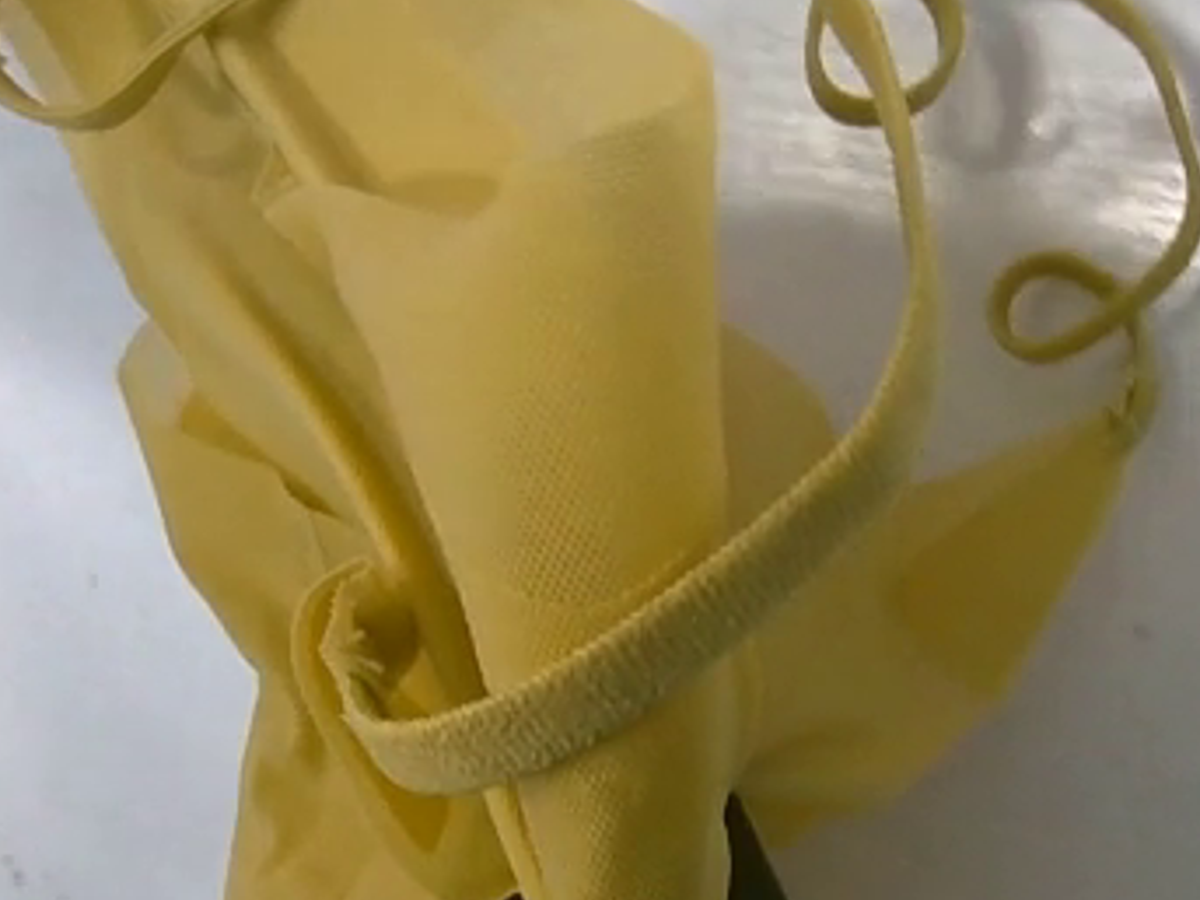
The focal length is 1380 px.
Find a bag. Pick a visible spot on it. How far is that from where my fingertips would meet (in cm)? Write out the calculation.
Where the fingertips would meet: at (665, 823), depth ≈ 14.9 cm
Bag: at (558, 579), depth ≈ 8.5 cm
Ahead = object depth - fingertip depth = 8.5 - 14.9 = -6.4 cm
Right of the fingertips ≈ -0.4 cm
Down from the fingertips ≈ -2.3 cm
Straight-line distance = sqrt(ahead^2 + right^2 + down^2) = sqrt((-6.4)^2 + (-0.4)^2 + (-2.3)^2) = 6.8 cm
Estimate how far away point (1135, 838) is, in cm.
16.1
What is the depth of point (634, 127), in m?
0.085
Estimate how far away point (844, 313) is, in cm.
17.8
